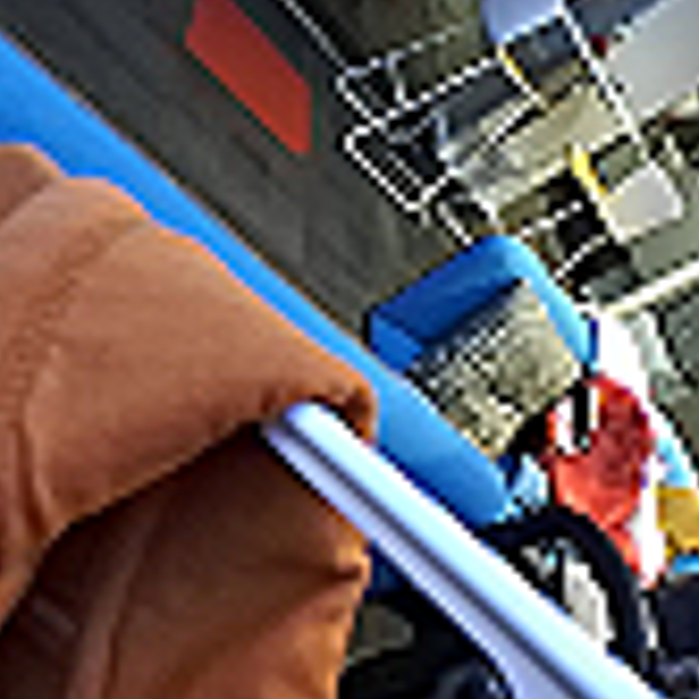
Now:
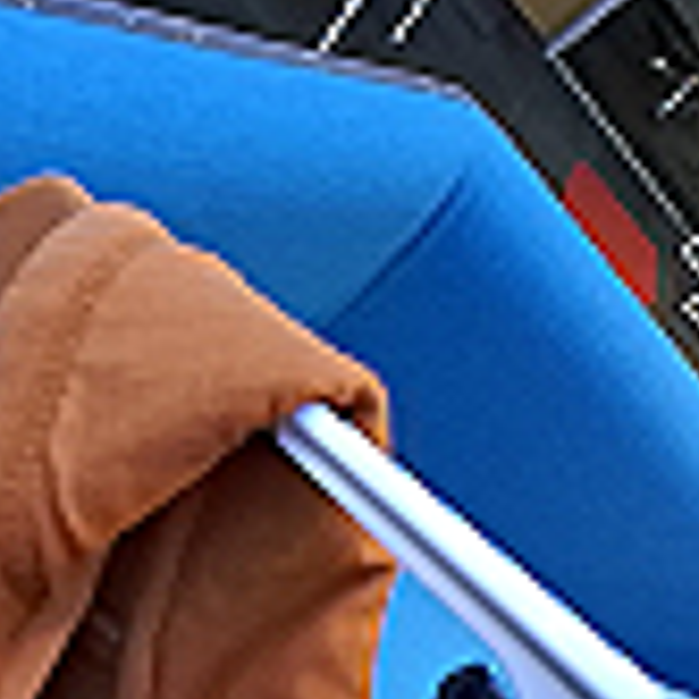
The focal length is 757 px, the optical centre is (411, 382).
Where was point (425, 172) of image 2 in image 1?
out of view
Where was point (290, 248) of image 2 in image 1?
out of view
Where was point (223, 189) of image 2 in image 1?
out of view
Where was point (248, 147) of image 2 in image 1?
out of view
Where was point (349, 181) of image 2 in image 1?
out of view
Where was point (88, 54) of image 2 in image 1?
out of view
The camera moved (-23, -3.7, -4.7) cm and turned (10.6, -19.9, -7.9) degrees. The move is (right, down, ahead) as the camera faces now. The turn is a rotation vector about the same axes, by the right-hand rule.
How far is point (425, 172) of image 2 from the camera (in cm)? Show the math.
Match in image 1: out of view, so can't triangulate
Depth ≈ 65.3 cm
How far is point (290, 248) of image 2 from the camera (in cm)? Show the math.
Match in image 1: out of view, so can't triangulate
Depth ≈ 60.3 cm
